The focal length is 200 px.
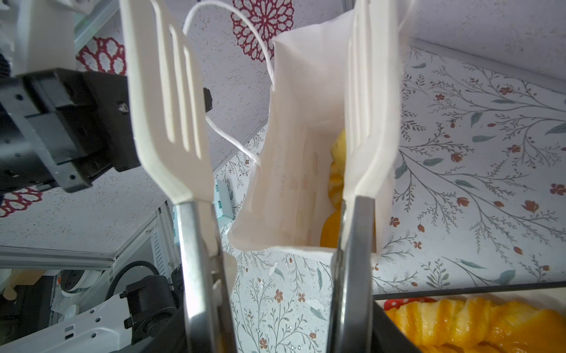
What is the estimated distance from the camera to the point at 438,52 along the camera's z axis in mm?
440

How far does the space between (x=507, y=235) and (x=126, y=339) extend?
579 millimetres

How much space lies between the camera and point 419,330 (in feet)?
0.84

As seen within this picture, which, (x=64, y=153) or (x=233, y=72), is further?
(x=233, y=72)

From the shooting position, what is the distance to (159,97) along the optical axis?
0.201 ft

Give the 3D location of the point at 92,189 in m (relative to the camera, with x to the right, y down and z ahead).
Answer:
(-0.465, 0.040, 0.486)

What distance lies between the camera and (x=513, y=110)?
0.34m

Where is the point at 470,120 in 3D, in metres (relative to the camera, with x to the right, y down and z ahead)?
(0.343, -0.088, 0.358)

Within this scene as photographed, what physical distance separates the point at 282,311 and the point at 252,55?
1.811 feet

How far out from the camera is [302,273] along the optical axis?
14.90 inches

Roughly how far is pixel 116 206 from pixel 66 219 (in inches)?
3.87

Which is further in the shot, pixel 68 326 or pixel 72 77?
pixel 68 326

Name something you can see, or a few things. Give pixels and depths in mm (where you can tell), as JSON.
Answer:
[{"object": "open bag", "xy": [294, 159]}, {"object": "braided loaf", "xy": [459, 318], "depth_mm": 246}, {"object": "pastry", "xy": [335, 183]}]

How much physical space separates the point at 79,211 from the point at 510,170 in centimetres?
89.7

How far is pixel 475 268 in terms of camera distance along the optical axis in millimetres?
283

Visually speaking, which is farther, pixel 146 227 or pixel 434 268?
pixel 146 227

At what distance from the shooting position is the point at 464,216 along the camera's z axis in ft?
1.02

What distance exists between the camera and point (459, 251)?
0.975 feet
